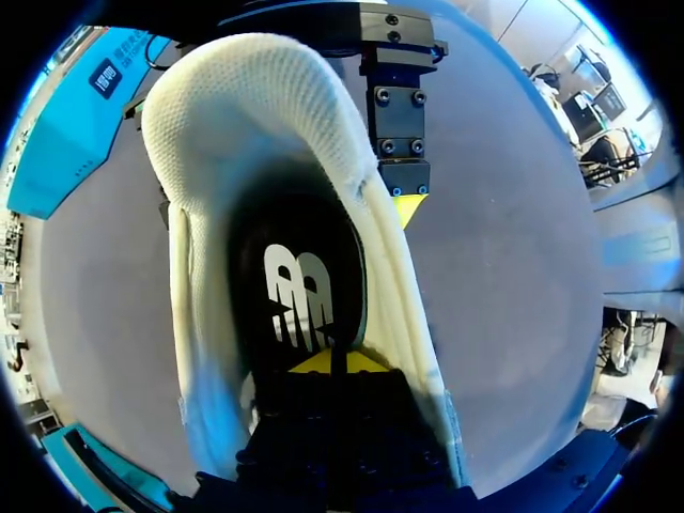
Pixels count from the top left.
Measure the surface at column 330, row 274 to the surface at column 401, row 377, straight line.
5.6 cm
Give the depth of the surface at column 401, row 377 relative to the camera.
7.4 cm
Which one is more distant from the lens: the surface at column 277, row 276 or the surface at column 496, row 141?
the surface at column 496, row 141
Find the depth of the surface at column 330, row 274.
10.5 cm
